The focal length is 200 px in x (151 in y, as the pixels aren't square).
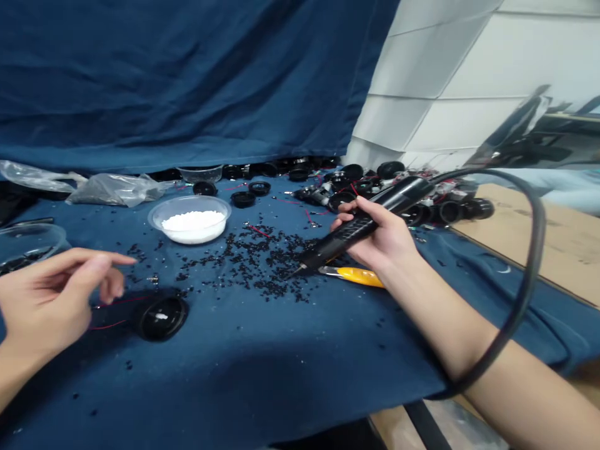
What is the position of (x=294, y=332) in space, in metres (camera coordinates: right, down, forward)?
(-0.009, 0.170, 0.241)

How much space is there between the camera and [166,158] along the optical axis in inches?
18.12

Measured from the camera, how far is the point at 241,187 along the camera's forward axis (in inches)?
20.74

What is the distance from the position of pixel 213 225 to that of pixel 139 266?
147 mm

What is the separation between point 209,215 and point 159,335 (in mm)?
259

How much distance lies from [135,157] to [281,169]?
409 millimetres

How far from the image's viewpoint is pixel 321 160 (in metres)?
0.675

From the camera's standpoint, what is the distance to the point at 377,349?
247mm

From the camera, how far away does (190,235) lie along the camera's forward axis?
309 mm

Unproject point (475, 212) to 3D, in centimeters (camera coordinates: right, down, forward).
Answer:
(33.1, -3.2, 47.8)

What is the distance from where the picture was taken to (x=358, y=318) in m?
0.274

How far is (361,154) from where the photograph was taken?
0.669 m

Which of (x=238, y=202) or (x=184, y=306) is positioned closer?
(x=184, y=306)

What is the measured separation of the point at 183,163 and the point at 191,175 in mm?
48

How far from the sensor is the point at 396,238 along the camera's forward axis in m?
0.254

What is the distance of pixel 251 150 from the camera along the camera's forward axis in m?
0.534

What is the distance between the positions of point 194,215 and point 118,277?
233mm

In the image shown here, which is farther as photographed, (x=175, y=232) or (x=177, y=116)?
(x=177, y=116)

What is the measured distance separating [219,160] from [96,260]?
47.7cm

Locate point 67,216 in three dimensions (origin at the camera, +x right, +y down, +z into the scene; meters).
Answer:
(-0.486, -0.025, 0.325)

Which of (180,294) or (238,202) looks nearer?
(180,294)
